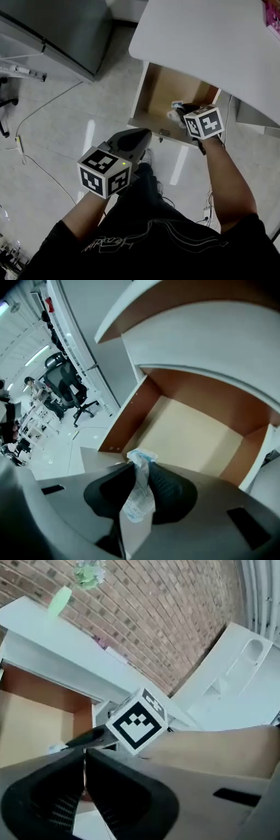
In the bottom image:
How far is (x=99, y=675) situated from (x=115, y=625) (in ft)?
2.543

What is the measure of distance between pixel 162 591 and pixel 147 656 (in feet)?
1.827

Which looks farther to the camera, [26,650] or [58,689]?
[58,689]

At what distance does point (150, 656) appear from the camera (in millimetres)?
1333

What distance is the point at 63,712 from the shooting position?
455 millimetres

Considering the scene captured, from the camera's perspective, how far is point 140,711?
0.202 metres

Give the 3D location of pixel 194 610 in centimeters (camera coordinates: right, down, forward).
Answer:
(58.0, -82.0, 129.7)

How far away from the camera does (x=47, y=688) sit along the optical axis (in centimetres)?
32.2

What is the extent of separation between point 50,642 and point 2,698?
0.250 m

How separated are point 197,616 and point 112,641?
3.217 feet

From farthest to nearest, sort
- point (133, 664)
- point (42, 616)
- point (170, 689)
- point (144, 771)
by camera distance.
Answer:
point (170, 689), point (133, 664), point (42, 616), point (144, 771)

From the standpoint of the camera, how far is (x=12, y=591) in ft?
1.292

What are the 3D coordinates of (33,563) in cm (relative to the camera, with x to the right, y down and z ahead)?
(-45.8, -67.3, 37.3)

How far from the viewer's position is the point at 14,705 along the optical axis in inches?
11.72

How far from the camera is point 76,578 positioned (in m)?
0.427

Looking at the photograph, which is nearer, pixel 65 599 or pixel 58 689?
pixel 58 689

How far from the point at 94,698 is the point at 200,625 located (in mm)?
1548

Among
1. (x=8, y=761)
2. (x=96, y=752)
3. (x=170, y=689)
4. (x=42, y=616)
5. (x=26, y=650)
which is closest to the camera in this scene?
(x=96, y=752)

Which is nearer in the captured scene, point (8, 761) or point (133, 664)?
point (8, 761)

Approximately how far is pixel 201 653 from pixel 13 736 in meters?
2.038

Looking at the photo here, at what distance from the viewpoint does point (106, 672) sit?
35.3 centimetres

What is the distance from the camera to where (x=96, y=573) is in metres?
0.431

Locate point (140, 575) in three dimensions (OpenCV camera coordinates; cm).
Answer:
(6.4, -80.2, 77.3)
